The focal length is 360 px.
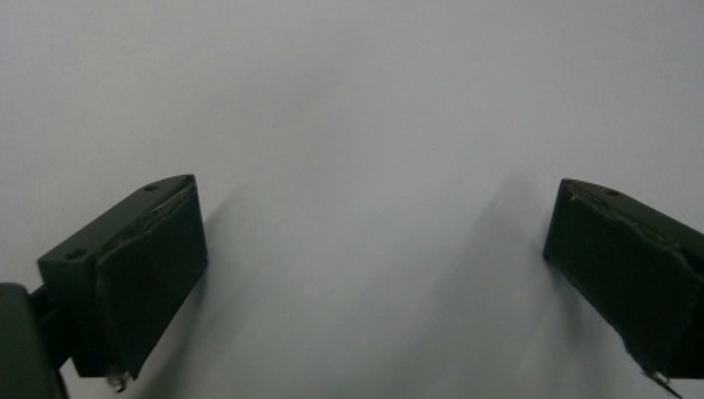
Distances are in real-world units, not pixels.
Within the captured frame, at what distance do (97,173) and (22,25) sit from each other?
0.235ft

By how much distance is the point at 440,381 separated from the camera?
90mm

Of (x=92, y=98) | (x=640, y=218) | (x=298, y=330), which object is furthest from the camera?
(x=92, y=98)

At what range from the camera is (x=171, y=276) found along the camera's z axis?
0.075 meters

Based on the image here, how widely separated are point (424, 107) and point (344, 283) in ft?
0.215

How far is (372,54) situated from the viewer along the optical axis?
131 millimetres

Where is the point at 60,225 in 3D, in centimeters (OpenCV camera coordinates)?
(-8.2, 0.7, 10.0)

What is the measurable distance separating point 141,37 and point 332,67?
70 mm

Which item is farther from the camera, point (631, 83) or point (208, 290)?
point (631, 83)

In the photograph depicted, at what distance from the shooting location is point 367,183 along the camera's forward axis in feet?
0.363

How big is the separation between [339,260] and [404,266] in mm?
18

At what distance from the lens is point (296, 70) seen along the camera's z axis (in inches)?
4.97

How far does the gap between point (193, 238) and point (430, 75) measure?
95mm

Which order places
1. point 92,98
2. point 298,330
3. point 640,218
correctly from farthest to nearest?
point 92,98
point 298,330
point 640,218

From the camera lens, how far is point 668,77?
13.3cm

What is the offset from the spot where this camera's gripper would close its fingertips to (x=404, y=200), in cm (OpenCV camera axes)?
(1.1, 0.5, 0.1)

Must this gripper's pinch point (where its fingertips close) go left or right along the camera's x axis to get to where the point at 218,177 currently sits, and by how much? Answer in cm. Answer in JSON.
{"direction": "left", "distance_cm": 4.5}

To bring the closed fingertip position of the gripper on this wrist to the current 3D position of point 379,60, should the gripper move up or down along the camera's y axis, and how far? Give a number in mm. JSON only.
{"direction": "up", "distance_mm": 45}

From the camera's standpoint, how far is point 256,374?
0.290 feet

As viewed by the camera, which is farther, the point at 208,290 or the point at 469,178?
the point at 469,178

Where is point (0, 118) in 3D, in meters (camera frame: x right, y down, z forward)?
(-0.111, -0.025, 0.113)

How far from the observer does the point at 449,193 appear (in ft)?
0.362

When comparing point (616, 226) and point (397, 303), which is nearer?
point (616, 226)

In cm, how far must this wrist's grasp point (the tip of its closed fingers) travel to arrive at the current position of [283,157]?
2.8

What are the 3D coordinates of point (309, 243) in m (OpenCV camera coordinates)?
(-0.012, 0.012, 0.102)

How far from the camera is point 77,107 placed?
11.6 cm

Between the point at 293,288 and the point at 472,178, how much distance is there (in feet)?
0.208
